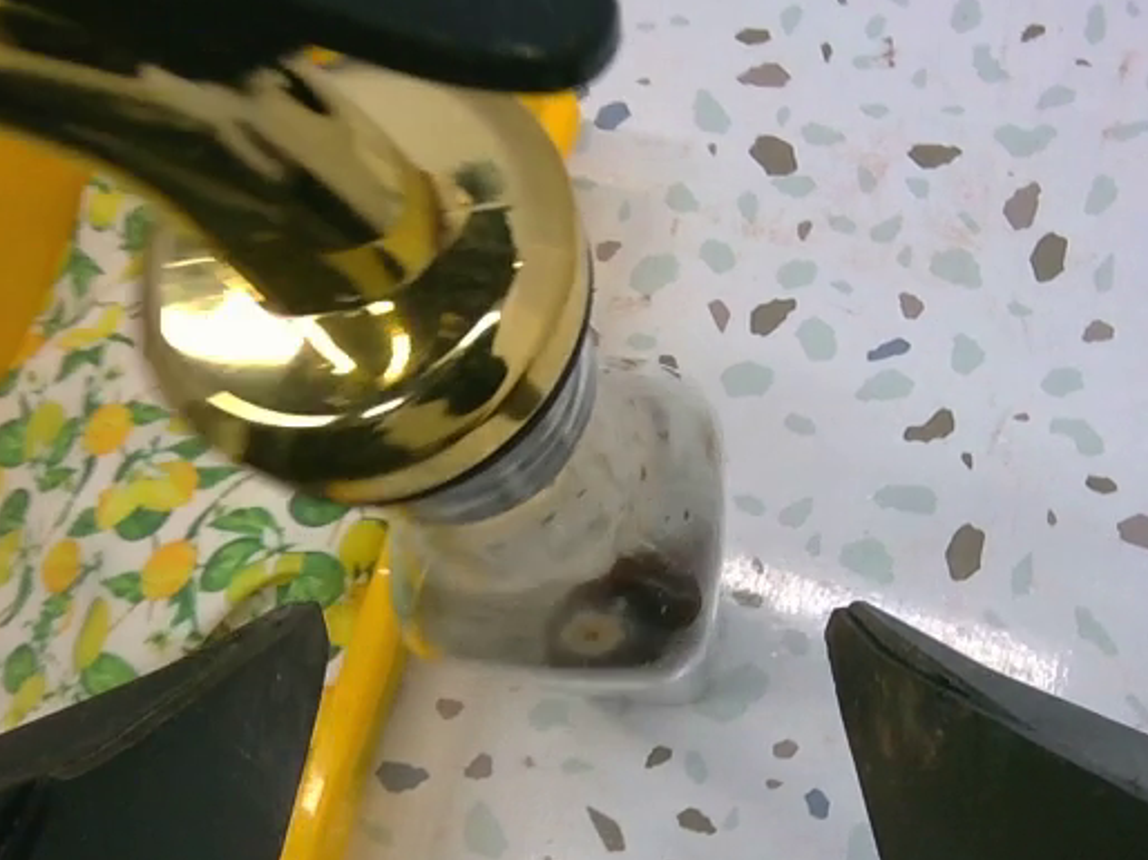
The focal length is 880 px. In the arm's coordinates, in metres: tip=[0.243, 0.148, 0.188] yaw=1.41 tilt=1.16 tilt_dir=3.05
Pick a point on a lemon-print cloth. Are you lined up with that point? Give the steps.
Lemon-print cloth: at (79, 543)
Spot straight below the gripper: (572, 617)
Error right in the image: about -0.202 m
Error up in the image: about 0.050 m
Image right, in the arm's axes = (cos(yaw), sin(yaw)) = (cos(1.41), sin(1.41)) = (0.160, 0.987)
Image up, in the arm's axes = (-sin(yaw), cos(yaw)) = (-0.987, 0.160)
Move = error right * image right + error up * image up = -0.202 * (0.160, 0.987) + 0.050 * (-0.987, 0.160) = (-0.082, -0.191) m
New position = tip + move = (0.243, 0.148) + (-0.082, -0.191) = (0.161, -0.043) m
Length of the move = sqrt((-0.082)^2 + (-0.191)^2) = 0.208 m
Lined up (within 0.02 m)? 0.208 >= 0.02, so no
